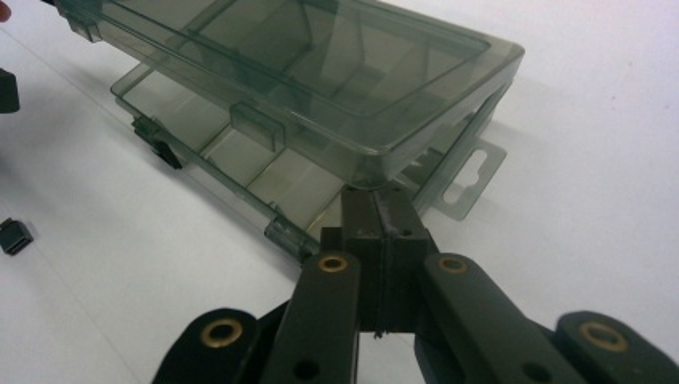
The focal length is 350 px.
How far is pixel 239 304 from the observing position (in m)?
0.178

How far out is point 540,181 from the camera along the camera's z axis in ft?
0.603

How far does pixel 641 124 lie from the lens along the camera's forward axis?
0.191 metres

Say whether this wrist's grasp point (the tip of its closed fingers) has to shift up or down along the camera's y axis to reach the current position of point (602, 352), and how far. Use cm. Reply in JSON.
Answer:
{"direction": "down", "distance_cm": 1.7}

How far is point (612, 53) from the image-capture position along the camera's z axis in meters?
0.216

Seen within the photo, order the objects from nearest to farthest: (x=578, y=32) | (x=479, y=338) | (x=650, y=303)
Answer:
(x=479, y=338) < (x=650, y=303) < (x=578, y=32)

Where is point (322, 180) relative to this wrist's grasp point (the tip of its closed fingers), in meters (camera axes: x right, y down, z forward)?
(-0.017, -0.015, 0.068)

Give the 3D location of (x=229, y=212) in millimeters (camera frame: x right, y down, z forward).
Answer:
(-64, 11, 206)

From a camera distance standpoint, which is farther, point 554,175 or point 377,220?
point 554,175

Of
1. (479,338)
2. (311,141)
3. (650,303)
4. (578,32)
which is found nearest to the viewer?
(479,338)

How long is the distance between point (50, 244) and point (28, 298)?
1.31 inches

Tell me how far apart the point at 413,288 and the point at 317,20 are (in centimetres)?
20.7

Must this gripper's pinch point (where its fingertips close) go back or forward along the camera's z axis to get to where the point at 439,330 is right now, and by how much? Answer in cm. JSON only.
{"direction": "back", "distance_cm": 4.5}

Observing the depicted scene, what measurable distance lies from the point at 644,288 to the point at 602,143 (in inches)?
3.12

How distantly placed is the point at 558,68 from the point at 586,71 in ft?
0.053

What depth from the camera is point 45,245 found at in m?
0.216

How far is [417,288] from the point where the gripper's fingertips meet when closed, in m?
0.036

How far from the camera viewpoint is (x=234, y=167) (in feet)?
0.713

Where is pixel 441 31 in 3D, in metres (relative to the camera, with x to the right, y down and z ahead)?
(0.056, -0.088, 0.188)

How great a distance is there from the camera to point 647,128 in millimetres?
189

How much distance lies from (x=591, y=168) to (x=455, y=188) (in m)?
0.090

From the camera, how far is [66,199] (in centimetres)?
23.1

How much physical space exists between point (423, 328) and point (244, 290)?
0.414 ft

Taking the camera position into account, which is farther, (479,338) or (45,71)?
(45,71)

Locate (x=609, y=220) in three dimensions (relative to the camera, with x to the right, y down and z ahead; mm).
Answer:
(133, 13, 169)

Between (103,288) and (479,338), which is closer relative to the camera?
(479,338)

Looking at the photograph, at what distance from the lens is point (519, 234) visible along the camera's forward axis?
0.565ft
